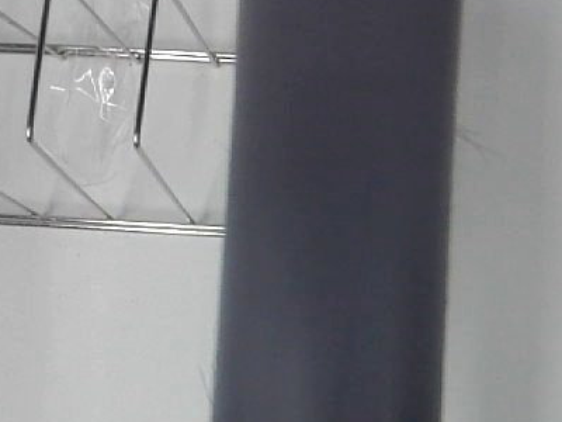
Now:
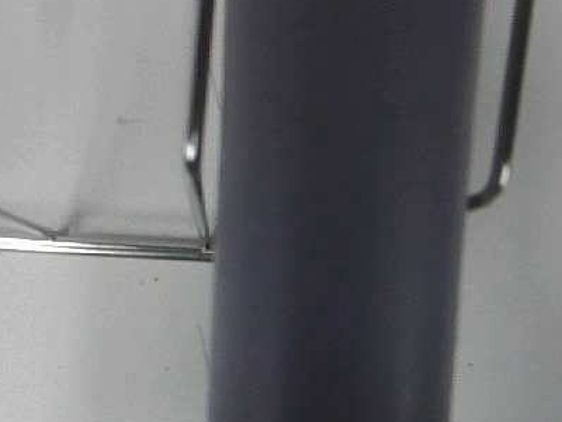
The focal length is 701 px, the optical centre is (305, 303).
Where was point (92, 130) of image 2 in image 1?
[219, 175]
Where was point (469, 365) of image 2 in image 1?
[447, 310]
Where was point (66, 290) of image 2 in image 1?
[203, 264]
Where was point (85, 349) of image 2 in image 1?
[212, 298]
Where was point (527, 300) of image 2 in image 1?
[484, 269]
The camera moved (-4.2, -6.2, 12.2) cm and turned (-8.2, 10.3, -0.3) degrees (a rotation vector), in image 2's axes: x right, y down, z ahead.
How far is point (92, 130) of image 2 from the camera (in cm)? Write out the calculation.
Match in image 1: (219, 175)
Lens distortion: small
With the camera's turn undone = (219, 175) rotated by (8.2, -10.3, 0.3) degrees = (81, 59)
Parallax in y = 59 - 130 = -71 px
Pixels from centre = 59 - 303 = -244 px
Depth = (focal length × move down - pixels from centre × move ahead) / parallax = (701 × (-6.2) - (-244) × 12.2) / (-71) = (-4346.2 - (-2976.8)) / (-71) = -1369.4 / (-71) = 19.3 cm
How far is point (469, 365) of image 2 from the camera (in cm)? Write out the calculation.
Match in image 1: (447, 310)
Lens distortion: small
With the camera's turn undone = (447, 310) rotated by (8.2, -10.3, 0.3) degrees = (320, 210)
Parallax in y = 210 - 365 = -155 px
Pixels from centre = 210 - 303 = -93 px
Depth = (focal length × move down - pixels from centre × move ahead) / parallax = (701 × (-6.2) - (-93) × 12.2) / (-155) = (-4346.2 - (-1134.6)) / (-155) = -3211.6 / (-155) = 20.7 cm
